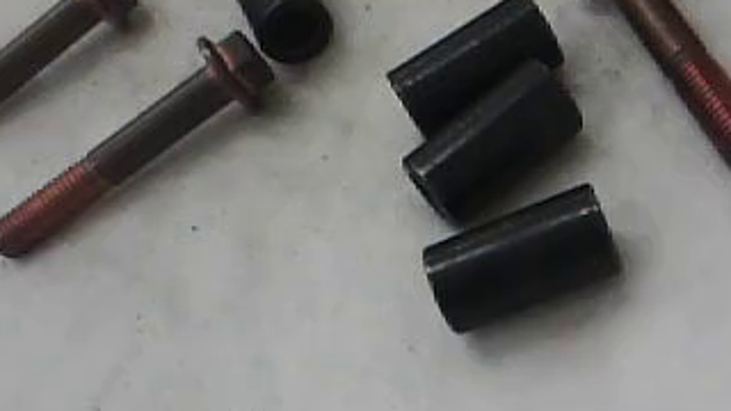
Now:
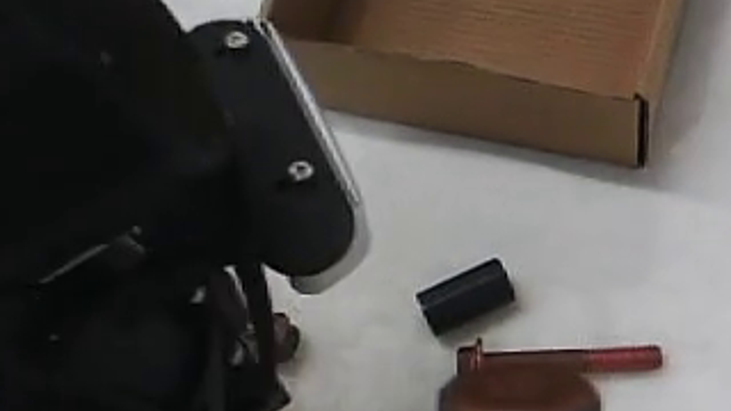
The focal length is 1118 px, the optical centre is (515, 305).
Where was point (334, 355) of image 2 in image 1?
out of view
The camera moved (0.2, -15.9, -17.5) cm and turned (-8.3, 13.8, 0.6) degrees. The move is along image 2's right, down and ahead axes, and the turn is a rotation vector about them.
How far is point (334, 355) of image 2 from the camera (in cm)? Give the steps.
Same point in image 1: out of view, so can't triangulate
Depth ≈ 42.5 cm
